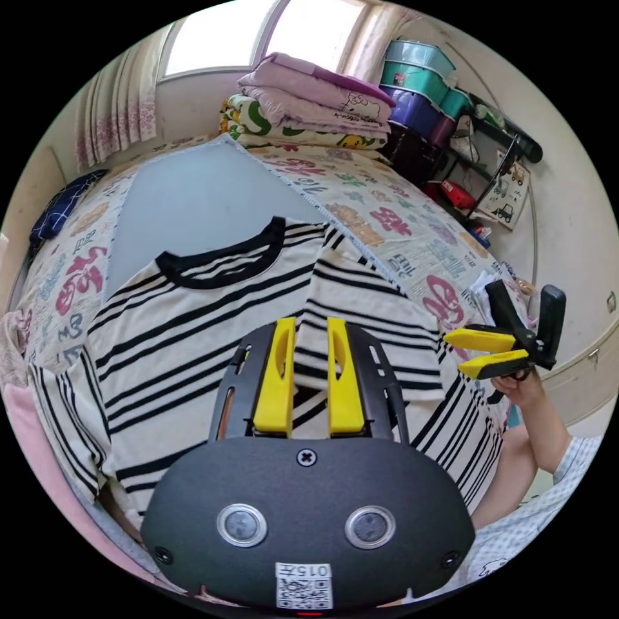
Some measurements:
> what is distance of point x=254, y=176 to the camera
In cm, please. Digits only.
46.5
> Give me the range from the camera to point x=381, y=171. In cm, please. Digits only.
86.1
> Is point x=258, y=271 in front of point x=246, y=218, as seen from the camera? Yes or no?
Yes.
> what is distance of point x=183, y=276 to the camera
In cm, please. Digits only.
24.8
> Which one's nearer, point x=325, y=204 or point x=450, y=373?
point x=450, y=373
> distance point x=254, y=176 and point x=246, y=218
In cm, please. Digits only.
26.1
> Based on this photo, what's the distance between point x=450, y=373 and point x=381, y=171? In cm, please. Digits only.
117.1
